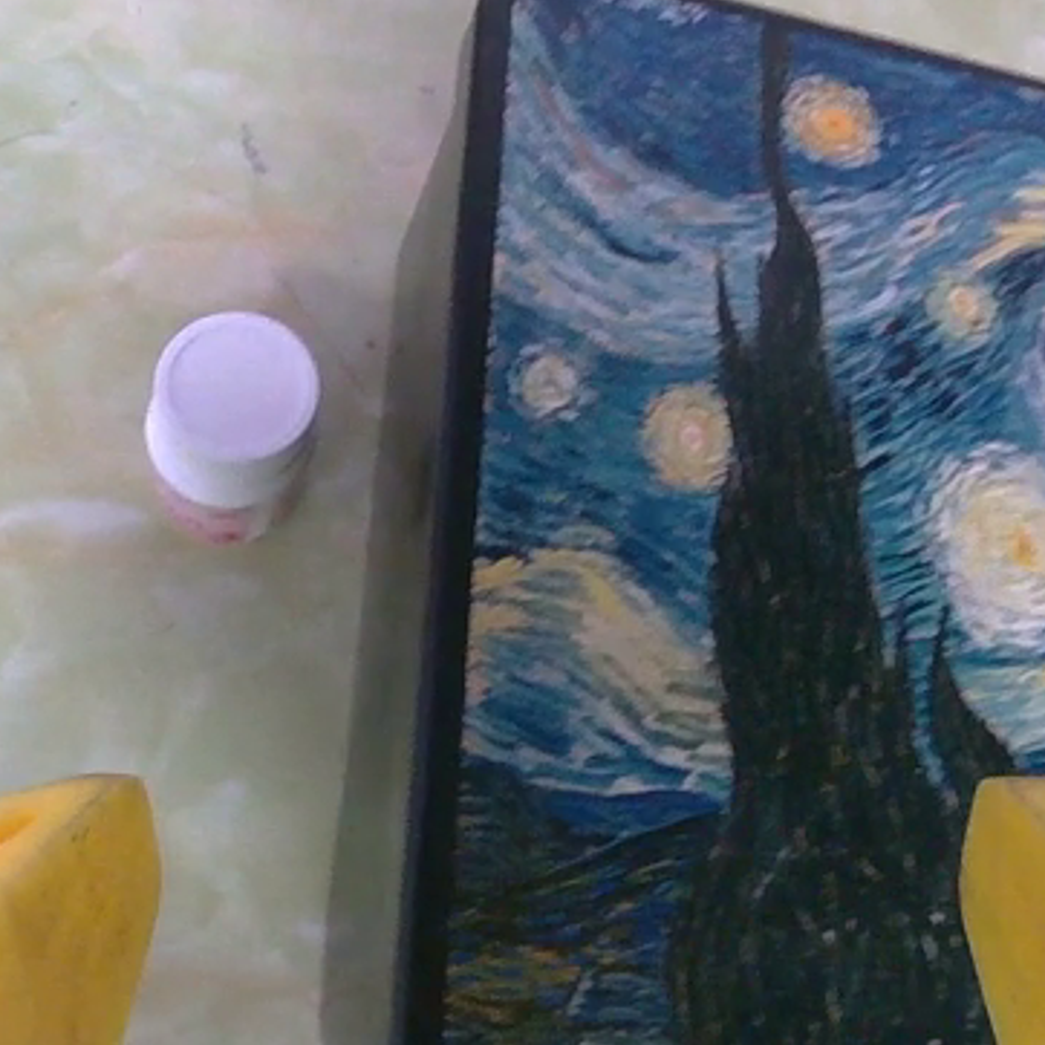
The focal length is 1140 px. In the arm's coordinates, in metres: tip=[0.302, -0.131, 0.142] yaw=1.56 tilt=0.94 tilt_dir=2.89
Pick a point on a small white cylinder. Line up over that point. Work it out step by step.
Small white cylinder: at (235, 402)
Where the gripper would land: (443, 793)
Gap right in the image ≈ -0.029 m
Gap up in the image ≈ 0.058 m
Image right, in the arm's axes = (cos(yaw), sin(yaw)) = (cos(1.56), sin(1.56)) = (0.011, 1.000)
Image up, in the arm's axes = (-sin(yaw), cos(yaw)) = (-1.000, 0.011)
Move = gap right · image right + gap up · image up = -0.029 · (0.011, 1.000) + 0.058 · (-1.000, 0.011) = (-0.058, -0.028) m
Goal = tip + move = (0.302, -0.131) + (-0.058, -0.028) = (0.244, -0.159) m
Length of the move = √((-0.058)² + (-0.028)²) = 0.064 m
Already lined up (within 0.02 m)? 0.064 ≥ 0.02, so no
